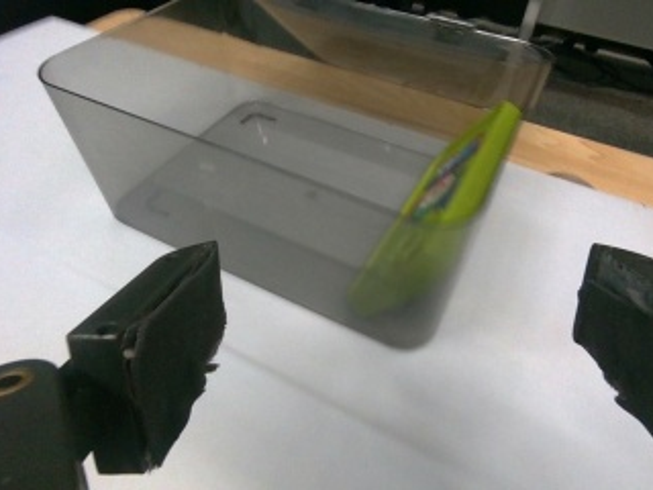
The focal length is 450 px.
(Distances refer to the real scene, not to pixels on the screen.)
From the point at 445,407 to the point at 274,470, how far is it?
8.5 centimetres

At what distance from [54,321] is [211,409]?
0.10 metres

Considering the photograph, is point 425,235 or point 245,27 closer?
point 425,235

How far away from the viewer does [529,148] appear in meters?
0.38

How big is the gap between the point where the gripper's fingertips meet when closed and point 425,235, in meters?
0.06

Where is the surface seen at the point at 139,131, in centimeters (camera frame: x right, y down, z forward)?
(-8.6, -5.2, 20.9)

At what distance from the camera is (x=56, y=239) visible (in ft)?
0.93

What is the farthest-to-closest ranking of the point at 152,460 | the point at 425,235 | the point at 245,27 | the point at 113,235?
the point at 245,27, the point at 113,235, the point at 425,235, the point at 152,460

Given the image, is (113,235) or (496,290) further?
(113,235)

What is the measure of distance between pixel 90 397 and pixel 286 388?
16.2cm

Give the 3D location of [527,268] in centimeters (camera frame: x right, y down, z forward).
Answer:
(12.5, 1.5, 26.7)

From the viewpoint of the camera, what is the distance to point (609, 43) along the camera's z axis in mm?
1459

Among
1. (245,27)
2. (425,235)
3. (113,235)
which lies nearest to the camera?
(425,235)

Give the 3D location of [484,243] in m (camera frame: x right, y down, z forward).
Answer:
(0.102, -0.001, 0.281)

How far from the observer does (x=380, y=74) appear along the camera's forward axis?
0.33 metres

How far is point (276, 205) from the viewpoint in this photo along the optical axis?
7.70 inches

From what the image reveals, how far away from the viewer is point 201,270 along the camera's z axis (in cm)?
8.4

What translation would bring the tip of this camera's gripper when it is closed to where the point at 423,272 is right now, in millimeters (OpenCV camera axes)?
(24, 5, 69)

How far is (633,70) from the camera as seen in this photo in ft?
5.43

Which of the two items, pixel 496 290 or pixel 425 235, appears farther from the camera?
pixel 496 290

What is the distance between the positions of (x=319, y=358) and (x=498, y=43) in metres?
0.22

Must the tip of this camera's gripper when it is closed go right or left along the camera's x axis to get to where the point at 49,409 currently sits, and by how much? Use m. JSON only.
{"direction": "left", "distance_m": 0.050}

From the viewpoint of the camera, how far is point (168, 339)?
73 mm

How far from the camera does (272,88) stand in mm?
386

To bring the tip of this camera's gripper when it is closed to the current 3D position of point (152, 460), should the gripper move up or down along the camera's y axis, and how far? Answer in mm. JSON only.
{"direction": "down", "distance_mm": 27}

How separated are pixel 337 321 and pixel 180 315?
17.0cm

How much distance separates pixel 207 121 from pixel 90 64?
4.45 inches
